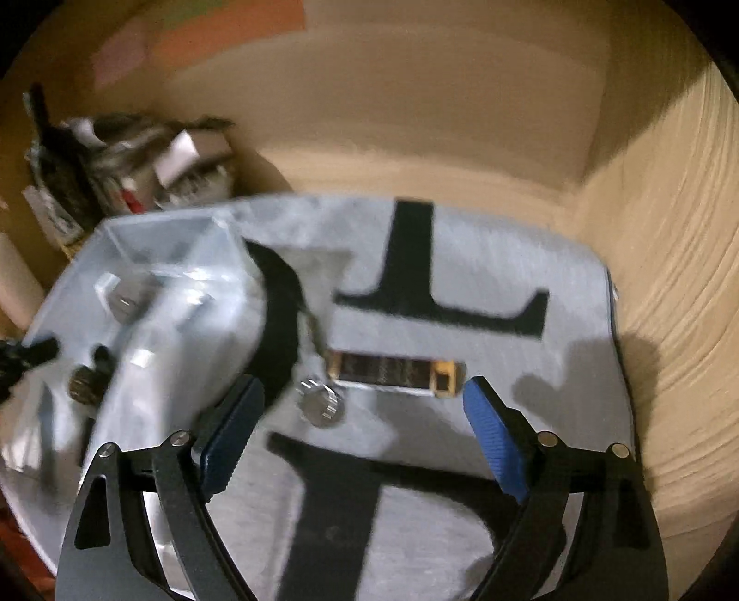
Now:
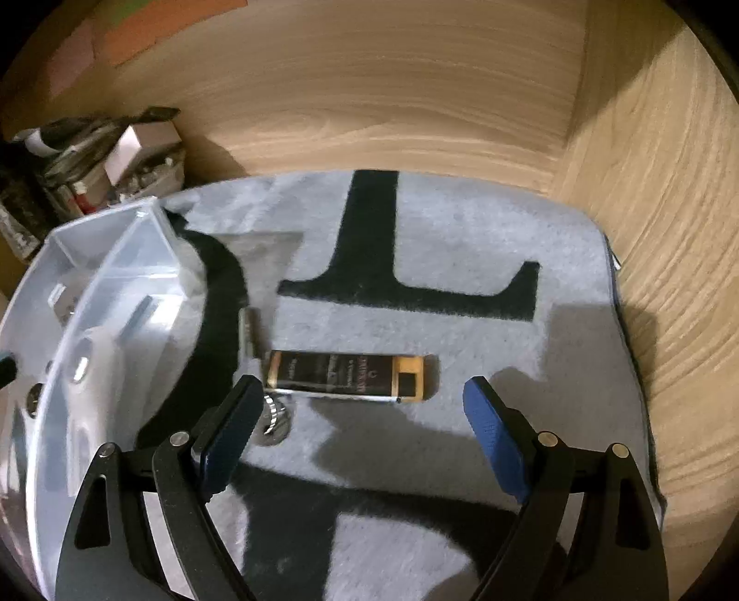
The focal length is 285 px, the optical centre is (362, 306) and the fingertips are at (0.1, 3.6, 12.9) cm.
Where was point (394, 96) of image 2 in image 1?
[433, 133]
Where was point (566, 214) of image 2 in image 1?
[574, 249]
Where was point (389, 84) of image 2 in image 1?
[429, 122]
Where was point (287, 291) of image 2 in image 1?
[340, 301]
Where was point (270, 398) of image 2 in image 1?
[329, 388]
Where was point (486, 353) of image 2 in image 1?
[503, 363]
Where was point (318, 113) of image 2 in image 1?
[364, 140]
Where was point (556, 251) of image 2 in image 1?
[564, 281]
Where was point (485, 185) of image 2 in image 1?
[506, 219]
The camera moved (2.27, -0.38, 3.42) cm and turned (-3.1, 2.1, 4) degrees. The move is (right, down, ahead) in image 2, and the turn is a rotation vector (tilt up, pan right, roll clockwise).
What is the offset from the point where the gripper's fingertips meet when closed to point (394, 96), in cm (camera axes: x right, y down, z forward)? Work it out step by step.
Match in image 1: (433, 133)
Lens distortion: too large to triangulate
Depth ≈ 21.3 cm
Right of the camera ≈ 3.0 cm
Down from the camera ≈ -19.7 cm
Offset = (right, down, depth) − fingertips = (3.0, -19.7, 21.3) − (0.1, 3.6, 12.9) = (2.9, -23.3, 8.4) cm
Between the fingers? no
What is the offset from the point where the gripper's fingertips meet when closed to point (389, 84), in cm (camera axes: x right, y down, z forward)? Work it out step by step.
Match in image 1: (429, 122)
Lens distortion: too large to triangulate
Depth ≈ 20.4 cm
Right of the camera ≈ 2.5 cm
Down from the camera ≈ -20.5 cm
Offset = (right, down, depth) − fingertips = (2.5, -20.5, 20.4) − (0.1, 3.6, 12.9) = (2.4, -24.1, 7.5) cm
Between the fingers? no
